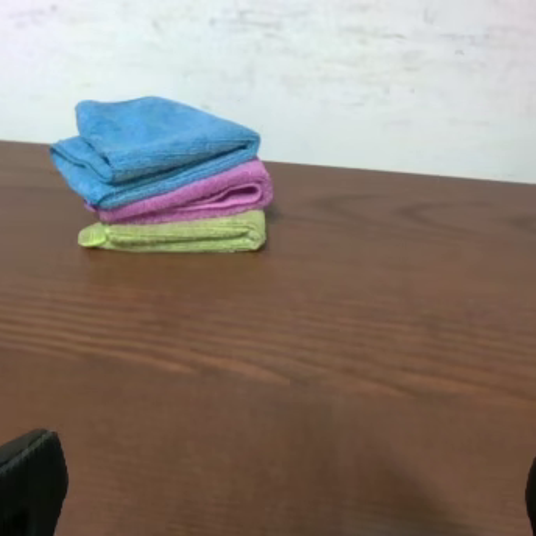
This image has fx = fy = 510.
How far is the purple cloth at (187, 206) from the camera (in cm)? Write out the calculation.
True size ≈ 12.1 cm
Endpoints: (135, 224), (270, 179)
Size in the image = √((270 - 135)² + (224 - 179)²) = 142 px
Depth = focal length × true size / size in the image = 510 × 12.1 / 142 = 43.5 cm
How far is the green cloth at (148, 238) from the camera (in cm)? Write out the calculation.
True size ≈ 15.5 cm
Endpoints: (80, 244), (263, 229)
Size in the image = √((263 - 80)² + (244 - 229)²) = 184 px
Depth = focal length × true size / size in the image = 510 × 15.5 / 184 = 43.0 cm
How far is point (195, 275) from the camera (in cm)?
41.2
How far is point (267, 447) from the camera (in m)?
0.279
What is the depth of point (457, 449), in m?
0.283
